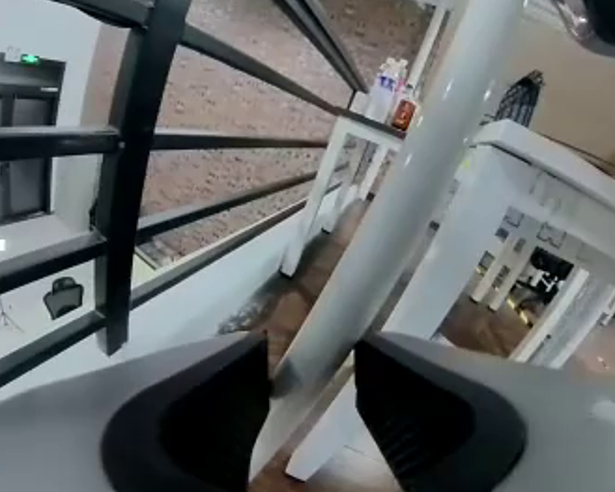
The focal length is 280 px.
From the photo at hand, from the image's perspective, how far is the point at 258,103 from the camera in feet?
10.95

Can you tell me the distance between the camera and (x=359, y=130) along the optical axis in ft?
3.23

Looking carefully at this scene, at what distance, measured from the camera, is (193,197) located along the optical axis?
409.5cm

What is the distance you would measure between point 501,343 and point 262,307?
1.33 metres

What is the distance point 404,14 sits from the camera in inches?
96.96

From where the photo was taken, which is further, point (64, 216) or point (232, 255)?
point (64, 216)

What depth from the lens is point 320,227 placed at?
193.3cm

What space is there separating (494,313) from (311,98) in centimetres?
178.0

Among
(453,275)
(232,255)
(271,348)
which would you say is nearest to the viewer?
(453,275)

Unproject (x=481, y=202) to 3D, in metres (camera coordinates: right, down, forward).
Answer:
(0.194, -0.043, 0.284)

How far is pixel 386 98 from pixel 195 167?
11.967ft

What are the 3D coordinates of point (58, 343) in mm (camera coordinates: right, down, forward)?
(-437, 190, 405)

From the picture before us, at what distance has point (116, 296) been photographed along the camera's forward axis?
0.50 meters

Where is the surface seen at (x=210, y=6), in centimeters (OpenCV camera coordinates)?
(-142.4, -339.3, 304.9)

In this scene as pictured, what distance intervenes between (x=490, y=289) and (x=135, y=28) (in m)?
2.20

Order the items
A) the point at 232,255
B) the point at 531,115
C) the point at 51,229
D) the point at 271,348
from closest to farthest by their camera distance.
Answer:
the point at 531,115 < the point at 271,348 < the point at 232,255 < the point at 51,229

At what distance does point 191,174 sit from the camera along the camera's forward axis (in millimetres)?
3988

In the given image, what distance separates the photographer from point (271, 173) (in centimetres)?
359.6

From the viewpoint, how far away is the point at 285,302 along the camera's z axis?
1148 millimetres

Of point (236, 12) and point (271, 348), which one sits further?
point (236, 12)

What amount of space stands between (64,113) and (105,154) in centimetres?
634.0

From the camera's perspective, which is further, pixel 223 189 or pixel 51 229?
pixel 51 229

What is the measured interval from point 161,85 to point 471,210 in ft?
1.49
